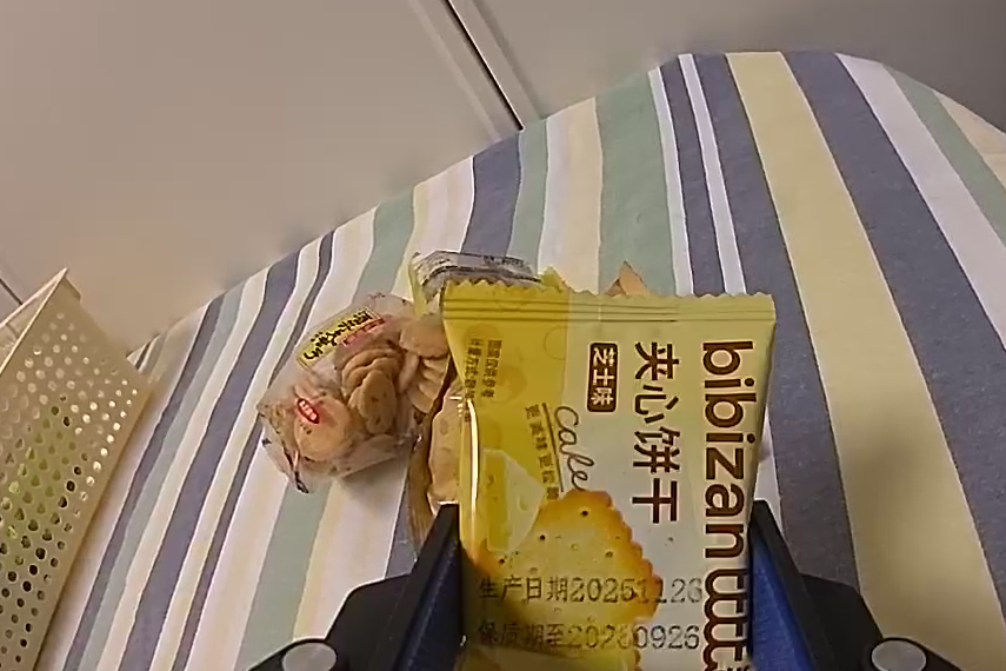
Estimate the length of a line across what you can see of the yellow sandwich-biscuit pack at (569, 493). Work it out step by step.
True span ≈ 4.6 cm
Edges: (457, 493), (754, 493)
Span in pixels = 754 - 457 = 297 px
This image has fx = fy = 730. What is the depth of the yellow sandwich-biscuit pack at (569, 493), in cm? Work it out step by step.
Depth = focal length · true span / span in pixels = 730 · 4.6 / 297 = 11.3 cm
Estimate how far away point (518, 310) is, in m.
0.117
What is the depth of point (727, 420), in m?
0.111
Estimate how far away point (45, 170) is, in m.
0.391
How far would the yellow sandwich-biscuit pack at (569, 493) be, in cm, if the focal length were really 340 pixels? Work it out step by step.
Depth = focal length · true span / span in pixels = 340 · 4.6 / 297 = 5.3 cm
